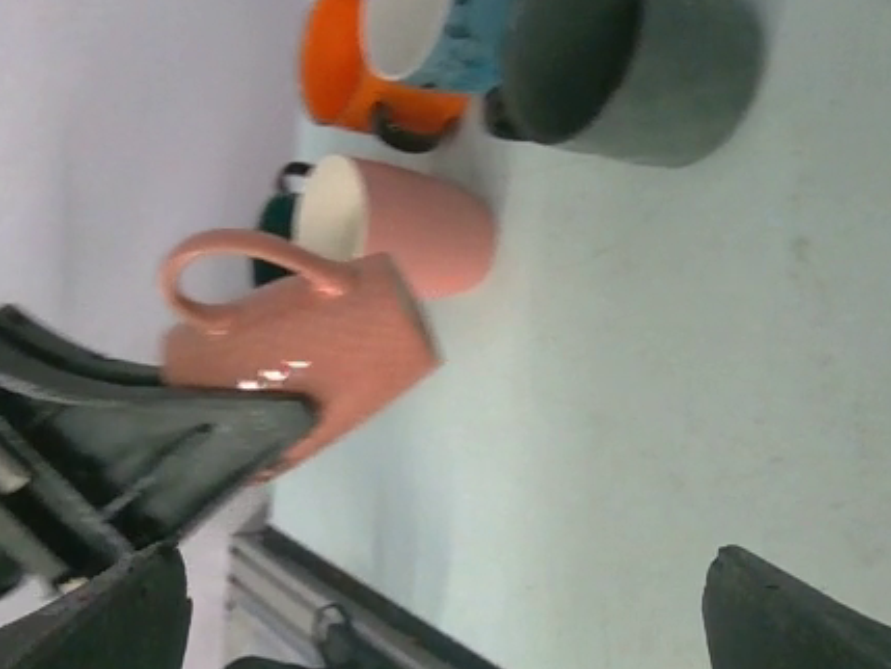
Operator: Would you be wrong to say the dark grey mug at (644, 32) is in neither the centre nor the left of the picture? Return JSON.
Robot: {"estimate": "no"}
Operator: If a divider is placed between the dark grey mug at (644, 32) and the pink cup, on which side of it in the image does the pink cup end up, left or right? Return JSON.
Robot: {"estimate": "left"}
Operator: If the pink cup and the orange mug at (320, 335) were lined up directly in front of the lens without changing how far each is from it, which would be at least partly hidden, the orange mug at (320, 335) or the pink cup? Return JSON.
Robot: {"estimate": "the pink cup"}
Operator: To close the sideways distance to the orange mug at (320, 335), should the arm shift left or right as seen by the wrist camera? Return JSON.
Robot: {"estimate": "left"}
Operator: Does the pink cup fail to be farther from the lens than the orange mug at (320, 335)? Return JSON.
Robot: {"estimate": "no"}
Operator: Turn the image a quarter turn counterclockwise. Which of the dark grey mug at (644, 32) or the pink cup would then be further right? Return JSON.
Robot: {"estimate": "the pink cup"}
